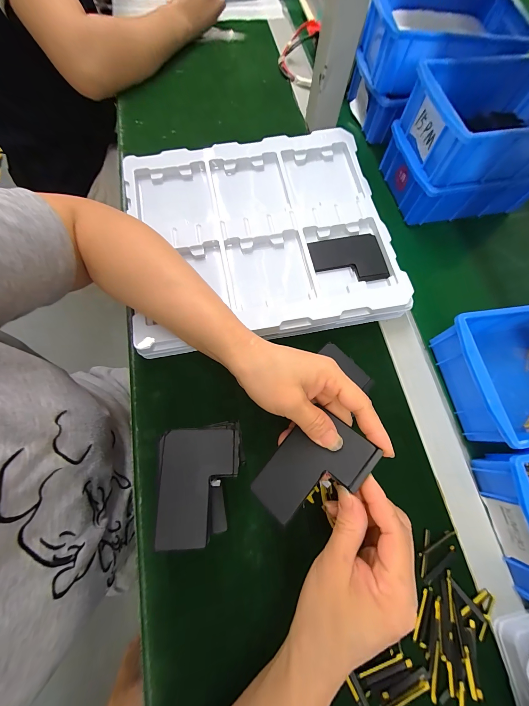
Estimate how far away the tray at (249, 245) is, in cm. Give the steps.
Edge pixels: (128, 212), (367, 181)
Actual size: about 31.0 cm
Apparent size = sqrt((367 - 128)^2 + (212 - 181)^2) = 241 px
Focal length: about 270 px
Depth = focal length * actual size / apparent size = 270 * 31.0 / 241 = 34.7 cm
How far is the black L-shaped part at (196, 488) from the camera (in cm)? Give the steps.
Edge pixels: (201, 428), (194, 549)
Actual size: about 10.1 cm
Apparent size = sqrt((201 - 194)^2 + (549 - 428)^2) = 121 px
Depth = focal length * actual size / apparent size = 270 * 10.1 / 121 = 22.5 cm
